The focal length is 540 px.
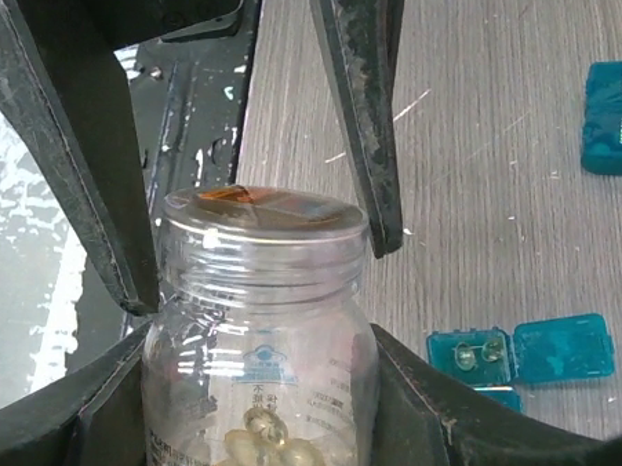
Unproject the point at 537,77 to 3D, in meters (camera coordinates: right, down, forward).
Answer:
(0.134, -0.092, 0.339)

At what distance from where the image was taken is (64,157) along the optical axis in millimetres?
98

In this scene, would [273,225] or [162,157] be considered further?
[162,157]

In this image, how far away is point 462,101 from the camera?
34.7 centimetres

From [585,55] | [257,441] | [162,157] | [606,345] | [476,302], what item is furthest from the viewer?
[162,157]

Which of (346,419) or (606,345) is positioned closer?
(346,419)

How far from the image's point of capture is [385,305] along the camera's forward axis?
308 mm

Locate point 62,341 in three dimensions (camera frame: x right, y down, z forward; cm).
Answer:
(-17.0, 7.4, 35.5)

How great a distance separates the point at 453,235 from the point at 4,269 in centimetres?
32.5

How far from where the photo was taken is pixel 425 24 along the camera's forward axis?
378 mm

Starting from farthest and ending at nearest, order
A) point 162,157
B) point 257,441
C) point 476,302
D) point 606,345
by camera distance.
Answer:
point 162,157 → point 476,302 → point 606,345 → point 257,441

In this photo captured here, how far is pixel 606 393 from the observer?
0.262 m

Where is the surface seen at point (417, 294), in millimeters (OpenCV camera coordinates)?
(59, 35, 306)

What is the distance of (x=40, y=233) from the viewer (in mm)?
399

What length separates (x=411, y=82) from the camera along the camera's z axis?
1.191 feet

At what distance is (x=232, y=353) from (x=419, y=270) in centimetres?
22.9

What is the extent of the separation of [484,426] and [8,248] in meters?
0.416

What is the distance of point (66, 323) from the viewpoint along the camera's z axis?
1.180 ft

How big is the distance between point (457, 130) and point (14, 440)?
12.42 inches

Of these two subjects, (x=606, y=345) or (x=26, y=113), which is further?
(x=606, y=345)

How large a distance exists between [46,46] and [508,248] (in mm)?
261

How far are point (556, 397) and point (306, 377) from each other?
0.708 feet

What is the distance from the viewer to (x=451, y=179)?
1.076 ft
